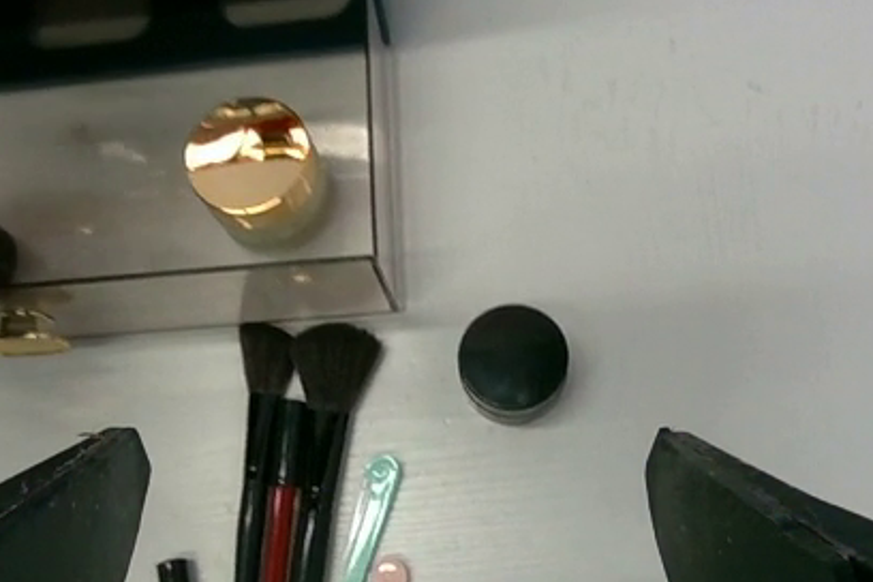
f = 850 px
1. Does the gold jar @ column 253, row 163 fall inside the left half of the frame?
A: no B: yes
B
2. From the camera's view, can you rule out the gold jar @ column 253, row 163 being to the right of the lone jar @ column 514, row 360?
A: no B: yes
B
